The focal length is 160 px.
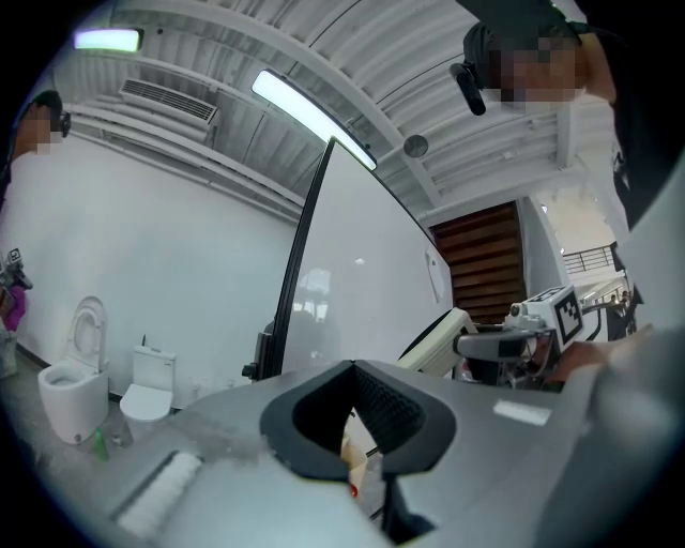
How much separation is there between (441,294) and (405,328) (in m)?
0.466

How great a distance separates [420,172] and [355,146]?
72.7cm

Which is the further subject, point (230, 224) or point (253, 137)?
point (230, 224)

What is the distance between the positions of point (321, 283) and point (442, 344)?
22.1 centimetres

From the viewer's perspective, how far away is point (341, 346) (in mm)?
311

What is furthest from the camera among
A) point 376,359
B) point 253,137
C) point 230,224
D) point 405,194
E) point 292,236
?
point 292,236

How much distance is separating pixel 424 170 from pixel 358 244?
1.645 metres

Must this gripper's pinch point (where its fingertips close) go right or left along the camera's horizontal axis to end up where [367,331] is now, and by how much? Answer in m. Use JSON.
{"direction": "right", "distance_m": 0.043}

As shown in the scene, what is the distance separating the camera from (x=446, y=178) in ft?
5.102

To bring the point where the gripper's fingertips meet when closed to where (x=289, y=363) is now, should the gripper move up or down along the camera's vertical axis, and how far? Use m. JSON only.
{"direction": "down", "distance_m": 0.087}

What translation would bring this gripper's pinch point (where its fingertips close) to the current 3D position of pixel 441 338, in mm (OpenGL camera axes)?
(97, -16, -46)

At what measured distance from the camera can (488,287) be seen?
87.31 inches

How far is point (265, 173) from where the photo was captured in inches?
68.09

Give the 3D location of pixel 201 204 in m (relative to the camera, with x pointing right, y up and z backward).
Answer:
(-1.644, 0.810, -1.384)

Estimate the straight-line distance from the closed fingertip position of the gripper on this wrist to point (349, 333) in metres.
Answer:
0.230

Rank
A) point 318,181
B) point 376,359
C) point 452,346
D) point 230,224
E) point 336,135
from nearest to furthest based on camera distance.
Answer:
1. point 452,346
2. point 318,181
3. point 376,359
4. point 336,135
5. point 230,224

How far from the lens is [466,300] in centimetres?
261.3

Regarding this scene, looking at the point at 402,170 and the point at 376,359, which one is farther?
the point at 402,170

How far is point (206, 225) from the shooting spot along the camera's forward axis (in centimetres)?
141.1

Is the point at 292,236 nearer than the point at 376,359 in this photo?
No

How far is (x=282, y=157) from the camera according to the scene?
1.520m

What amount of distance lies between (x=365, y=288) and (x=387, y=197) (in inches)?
15.38

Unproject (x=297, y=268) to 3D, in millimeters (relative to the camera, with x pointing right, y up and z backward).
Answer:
(-85, 13, -271)

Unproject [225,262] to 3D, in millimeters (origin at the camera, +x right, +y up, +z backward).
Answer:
(-1328, 145, -1528)

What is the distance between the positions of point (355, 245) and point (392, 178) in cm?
172.6

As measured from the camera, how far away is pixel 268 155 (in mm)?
1484

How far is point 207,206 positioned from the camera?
1.430 meters
